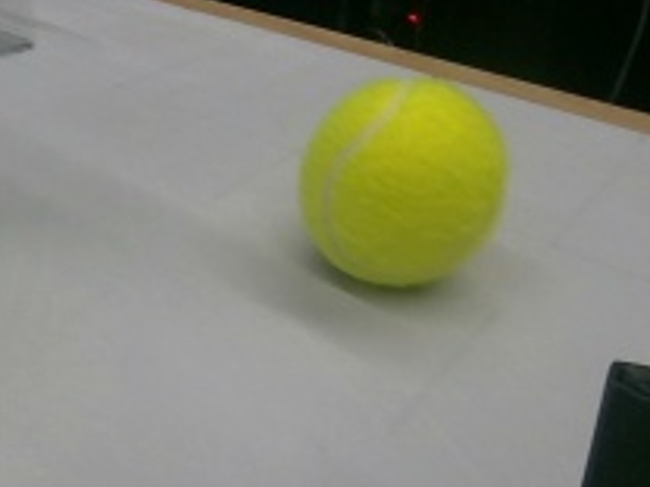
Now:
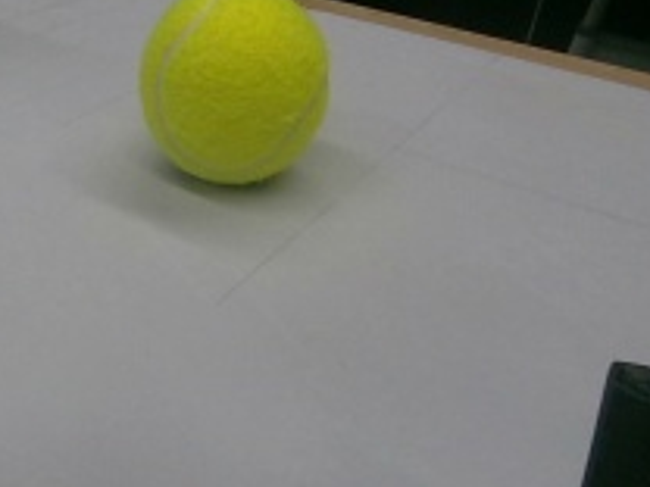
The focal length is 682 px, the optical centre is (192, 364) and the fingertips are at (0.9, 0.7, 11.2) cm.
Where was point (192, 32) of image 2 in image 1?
[371, 136]
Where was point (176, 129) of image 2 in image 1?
[343, 232]
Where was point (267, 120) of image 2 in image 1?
[445, 230]
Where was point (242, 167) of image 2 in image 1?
[408, 272]
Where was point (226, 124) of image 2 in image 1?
[402, 233]
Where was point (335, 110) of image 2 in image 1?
[507, 215]
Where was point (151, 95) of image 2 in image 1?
[317, 194]
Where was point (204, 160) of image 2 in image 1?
[369, 264]
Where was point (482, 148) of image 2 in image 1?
[648, 248]
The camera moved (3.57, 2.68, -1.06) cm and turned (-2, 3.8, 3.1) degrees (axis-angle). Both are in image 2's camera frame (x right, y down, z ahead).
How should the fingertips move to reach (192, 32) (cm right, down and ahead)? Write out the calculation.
In image 1: (371, 136)
Lens distortion: small
With the camera's turn undone = (371, 136) rotated by (2, -3.8, -3.1) degrees = (312, 105)
Shift in x = 312 - 192 = 120 px
Pixels from centre = 312 - 192 = 120 px
Depth = (focal length * move right - pixels from centre * move ahead) / shift = (682 * 3.57 - 120 * (-1.06)) / 120 = (2434.74 - (-127.2)) / 120 = 2561.94 / 120 = 21.3 cm
Right of the camera = (x - centre x) * depth / focal length = (192 - 192) * 21.3 / 682 = 0.0 cm
Down from the camera = (y - centre y) * depth / focal length = (32 - 364) * 21.3 / 682 = -10.4 cm
Offset = (right, down, depth) - fingertips = (0.0, -10.4, 21.3) - (0.9, 0.7, 11.2) = (-0.9, -11.1, 10.1) cm
Would the fingertips close on that exact spot? no
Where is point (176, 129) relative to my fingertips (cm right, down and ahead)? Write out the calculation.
In image 1: (343, 232)
Lens distortion: small
With the camera's turn undone = (343, 232) rotated by (2, -3.8, -3.1) degrees = (289, 202)
Shift in x = 289 - 176 = 113 px
Pixels from centre = 289 - 192 = 97 px
Depth = (focal length * move right - pixels from centre * move ahead) / shift = (682 * 3.57 - 97 * (-1.06)) / 113 = (2434.74 - (-102.82)) / 113 = 2537.56 / 113 = 22.5 cm
Right of the camera = (x - centre x) * depth / focal length = (176 - 192) * 22.5 / 682 = -0.5 cm
Down from the camera = (y - centre y) * depth / focal length = (129 - 364) * 22.5 / 682 = -7.8 cm
Offset = (right, down, depth) - fingertips = (-0.5, -7.8, 22.5) - (0.9, 0.7, 11.2) = (-1.4, -8.5, 11.3) cm
Would the fingertips close on that exact spot? no
